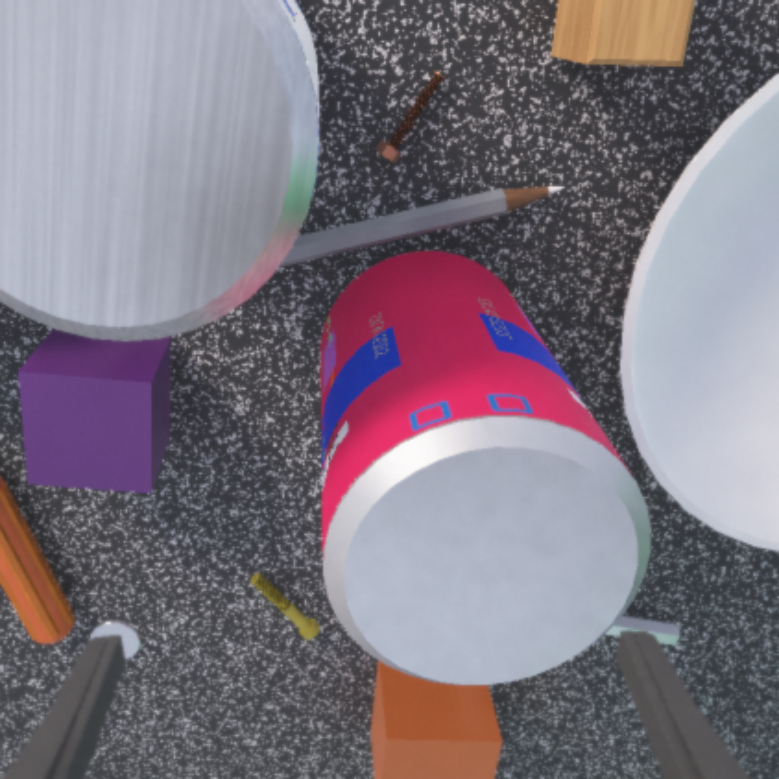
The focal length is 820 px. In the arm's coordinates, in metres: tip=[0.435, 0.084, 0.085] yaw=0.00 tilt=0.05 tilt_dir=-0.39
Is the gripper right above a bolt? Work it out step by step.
Bolt: at (408, 120)
Spot straight below the gripper: (337, 264)
Error right in the picture ≈ 0.021 m
Error up in the picture ≈ 0.041 m
Picture right, in the arm's axes = (cos(yaw), sin(yaw)) = (cos(0.00), sin(0.00)) = (1.000, 0.000)
Picture up, in the arm's axes = (-sin(yaw), cos(yaw)) = (0.000, 1.000)
Move = error right * picture right + error up * picture up = 0.021 * (1.000, 0.000) + 0.041 * (0.000, 1.000) = (0.021, 0.041) m
Target = tip + move = (0.435, 0.084) + (0.021, 0.041) = (0.456, 0.125) m
Distance to move = sqrt(0.021^2 + 0.041^2) = 0.046 m
Lined up (within 0.02 m)? 0.046 >= 0.02, so no
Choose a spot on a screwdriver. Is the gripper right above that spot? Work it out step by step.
Screwdriver: at (0, 532)
Spot straight below the gripper: (337, 264)
Error right in the picture ≈ -0.117 m
Error up in the picture ≈ -0.085 m
Picture right, in the arm's axes = (cos(yaw), sin(yaw)) = (cos(0.00), sin(0.00)) = (1.000, 0.000)
Picture up, in the arm's axes = (-sin(yaw), cos(yaw)) = (0.000, 1.000)
Move = error right * picture right + error up * picture up = -0.117 * (1.000, 0.000) + (-0.085) * (0.000, 1.000) = (-0.117, -0.085) m
Target = tip + move = (0.435, 0.084) + (-0.117, -0.085) = (0.318, -0.001) m
Distance to move = sqrt((-0.117)^2 + (-0.085)^2) = 0.145 m
Lined up (within 0.02 m)? 0.145 >= 0.02, so no
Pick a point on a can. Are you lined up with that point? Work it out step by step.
Can: at (466, 482)
Spot straight below the gripper: (337, 264)
Error right in the picture ≈ 0.021 m
Error up in the picture ≈ -0.007 m
Picture right, in the arm's axes = (cos(yaw), sin(yaw)) = (cos(0.00), sin(0.00)) = (1.000, 0.000)
Picture up, in the arm's axes = (-sin(yaw), cos(yaw)) = (0.000, 1.000)
Move = error right * picture right + error up * picture up = 0.021 * (1.000, 0.000) + (-0.007) * (0.000, 1.000) = (0.021, -0.007) m
Target = tip + move = (0.435, 0.084) + (0.021, -0.007) = (0.456, 0.077) m
Distance to move = sqrt(0.021^2 + (-0.007)^2) = 0.022 m
Lined up (within 0.02 m)? 0.022 >= 0.02, so no
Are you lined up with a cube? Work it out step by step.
Cube: at (96, 412)
Spot straight below the gripper: (337, 264)
Error right in the picture ≈ -0.071 m
Error up in the picture ≈ -0.031 m
Picture right, in the arm's axes = (cos(yaw), sin(yaw)) = (cos(0.00), sin(0.00)) = (1.000, 0.000)
Picture up, in the arm's axes = (-sin(yaw), cos(yaw)) = (0.000, 1.000)
Move = error right * picture right + error up * picture up = -0.071 * (1.000, 0.000) + (-0.031) * (0.000, 1.000) = (-0.071, -0.031) m
Target = tip + move = (0.435, 0.084) + (-0.071, -0.031) = (0.364, 0.053) m
Distance to move = sqrt((-0.071)^2 + (-0.031)^2) = 0.077 m
Lined up (within 0.02 m)? 0.077 >= 0.02, so no
